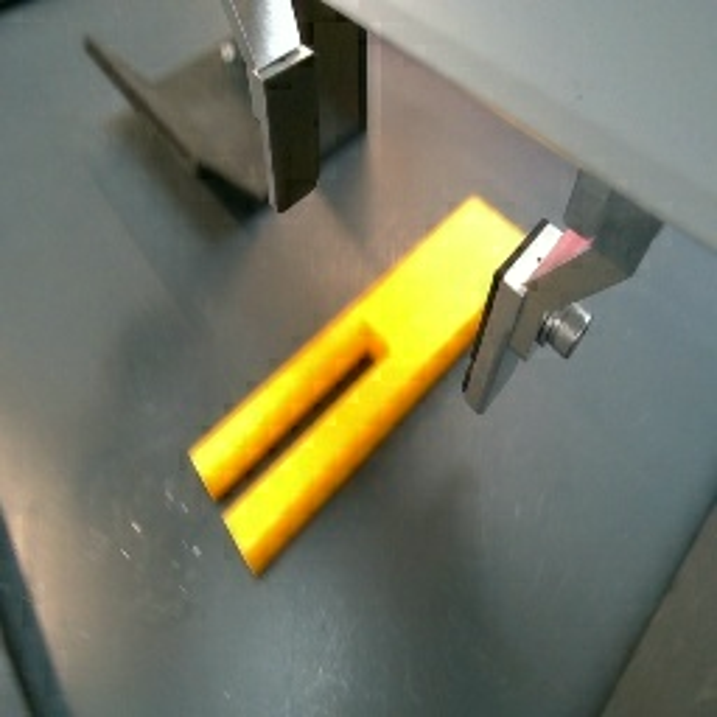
Guess how far the fixture near x=200, y=116 is from the lens. -> 25.8 centimetres
what is the distance from camera to the bar near x=421, y=295 minus the distance to pixel x=107, y=648 -> 4.1 centimetres
Which is the more distant of pixel x=555, y=670 and pixel x=631, y=399? -> pixel x=631, y=399
Depth reading at pixel x=119, y=446? -> 17.1 centimetres
From where the camera stands, is pixel x=371, y=110 or pixel x=354, y=309 closer? -> pixel x=354, y=309
Distance of pixel x=295, y=387 from camera < 7.2 centimetres? Reply YES or NO. -> NO
